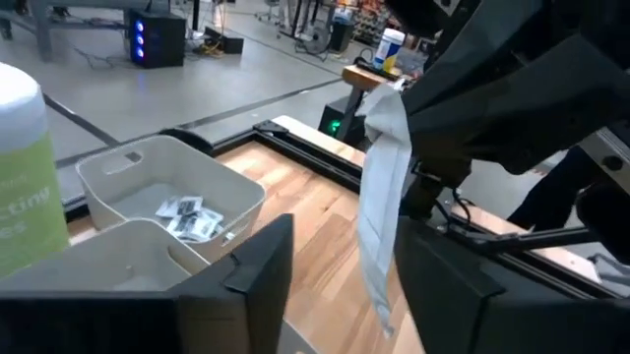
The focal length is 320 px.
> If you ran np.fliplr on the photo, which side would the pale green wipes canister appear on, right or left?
right
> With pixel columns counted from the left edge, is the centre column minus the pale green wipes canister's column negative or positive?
positive
